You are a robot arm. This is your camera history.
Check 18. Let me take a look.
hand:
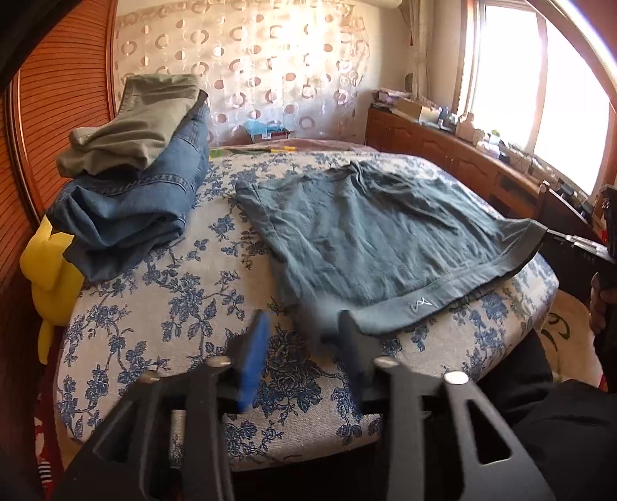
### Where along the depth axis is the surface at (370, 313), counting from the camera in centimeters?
17.9 centimeters.

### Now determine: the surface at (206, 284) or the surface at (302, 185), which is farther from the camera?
I think the surface at (302, 185).

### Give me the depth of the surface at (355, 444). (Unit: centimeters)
The surface at (355, 444) sits about 11.7 centimeters away.

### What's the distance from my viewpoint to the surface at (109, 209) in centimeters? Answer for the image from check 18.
That's 16.5 centimeters.

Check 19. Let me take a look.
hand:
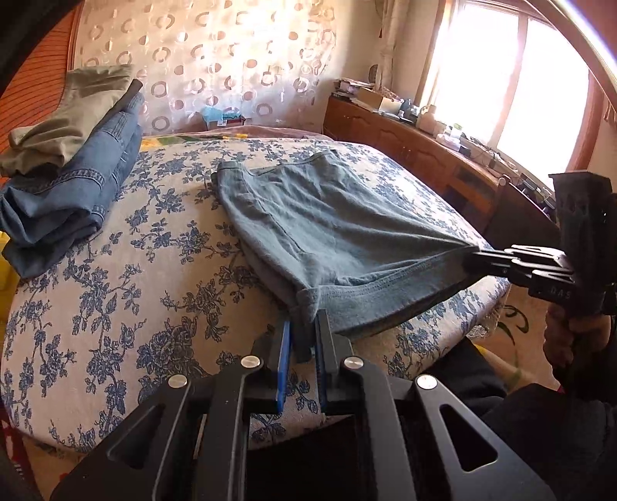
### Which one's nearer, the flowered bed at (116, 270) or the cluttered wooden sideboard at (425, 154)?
The flowered bed, by the look of it.

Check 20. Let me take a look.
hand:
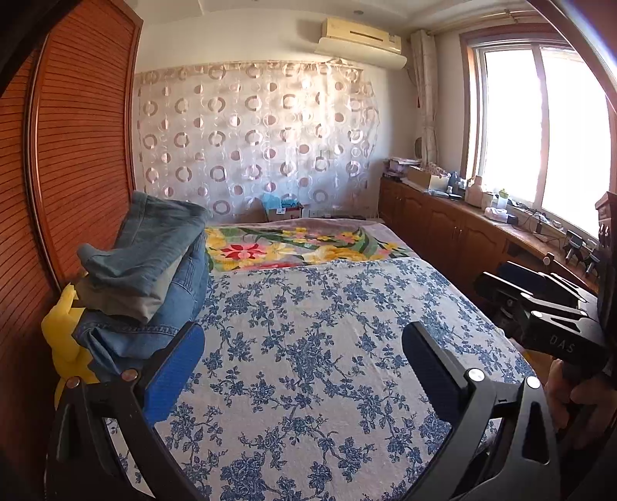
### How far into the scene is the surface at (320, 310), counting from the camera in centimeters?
About 40.8 centimeters.

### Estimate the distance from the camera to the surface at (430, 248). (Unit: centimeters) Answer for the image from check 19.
The depth is 20.1 centimeters.

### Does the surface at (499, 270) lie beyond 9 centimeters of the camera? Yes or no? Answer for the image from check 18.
yes

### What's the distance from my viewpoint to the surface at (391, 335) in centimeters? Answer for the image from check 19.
It's 17.8 centimeters away.

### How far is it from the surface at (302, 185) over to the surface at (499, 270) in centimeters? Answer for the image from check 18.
Roughly 28.7 centimeters.

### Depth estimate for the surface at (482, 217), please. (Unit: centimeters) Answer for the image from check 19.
Roughly 107.0 centimeters.

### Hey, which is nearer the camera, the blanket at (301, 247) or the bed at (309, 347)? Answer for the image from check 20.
Looks like the bed.

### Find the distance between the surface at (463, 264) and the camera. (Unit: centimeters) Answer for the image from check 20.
It's roughly 138.2 centimeters from the lens.

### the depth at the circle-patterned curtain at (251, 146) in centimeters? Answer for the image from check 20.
Depth: 190.8 centimeters.

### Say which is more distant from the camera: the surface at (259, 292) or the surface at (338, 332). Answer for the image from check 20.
The surface at (259, 292) is farther.

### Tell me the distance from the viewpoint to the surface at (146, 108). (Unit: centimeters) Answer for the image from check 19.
Roughly 136.6 centimeters from the viewpoint.

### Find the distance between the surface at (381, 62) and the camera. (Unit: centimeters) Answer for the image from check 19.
It's about 156.6 centimeters away.

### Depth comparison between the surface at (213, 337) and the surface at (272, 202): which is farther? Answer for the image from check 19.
The surface at (272, 202) sits farther back.

